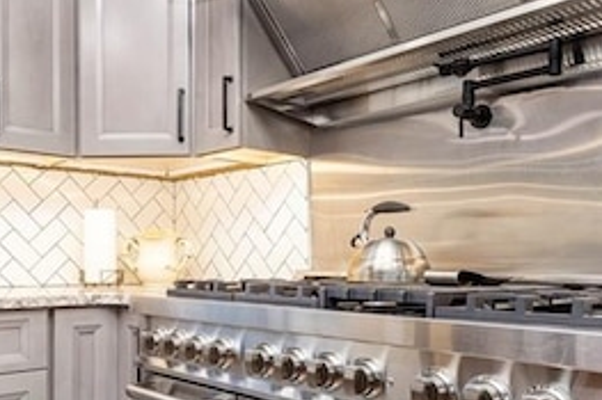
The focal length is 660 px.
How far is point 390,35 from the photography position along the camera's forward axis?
85.9 inches

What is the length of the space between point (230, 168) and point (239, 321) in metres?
1.19

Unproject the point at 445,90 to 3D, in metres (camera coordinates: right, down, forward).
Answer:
(0.42, -0.31, 2.06)

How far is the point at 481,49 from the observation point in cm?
188

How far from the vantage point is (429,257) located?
2071 mm

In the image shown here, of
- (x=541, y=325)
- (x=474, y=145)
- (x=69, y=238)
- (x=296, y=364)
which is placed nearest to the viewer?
(x=541, y=325)

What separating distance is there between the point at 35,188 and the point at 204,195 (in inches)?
26.9

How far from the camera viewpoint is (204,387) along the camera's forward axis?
5.69 feet

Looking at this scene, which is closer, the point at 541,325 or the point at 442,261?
the point at 541,325

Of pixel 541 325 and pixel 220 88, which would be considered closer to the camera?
pixel 541 325

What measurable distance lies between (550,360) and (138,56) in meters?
1.82

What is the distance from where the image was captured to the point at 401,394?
1.25 m

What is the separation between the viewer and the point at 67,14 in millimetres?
2372

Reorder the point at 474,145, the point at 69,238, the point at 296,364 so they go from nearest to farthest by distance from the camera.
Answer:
the point at 296,364 → the point at 474,145 → the point at 69,238

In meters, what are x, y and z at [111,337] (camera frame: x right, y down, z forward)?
(-0.62, 0.45, 2.08)

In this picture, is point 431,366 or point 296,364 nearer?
point 431,366

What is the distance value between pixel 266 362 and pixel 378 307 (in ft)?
1.04

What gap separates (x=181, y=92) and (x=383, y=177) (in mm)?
766

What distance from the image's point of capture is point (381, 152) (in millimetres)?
2257

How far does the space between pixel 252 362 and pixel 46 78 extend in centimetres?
134

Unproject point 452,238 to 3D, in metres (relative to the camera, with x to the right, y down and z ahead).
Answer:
(0.45, 0.13, 2.03)

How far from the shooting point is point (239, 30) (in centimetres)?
234

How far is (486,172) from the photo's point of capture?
1.97 meters
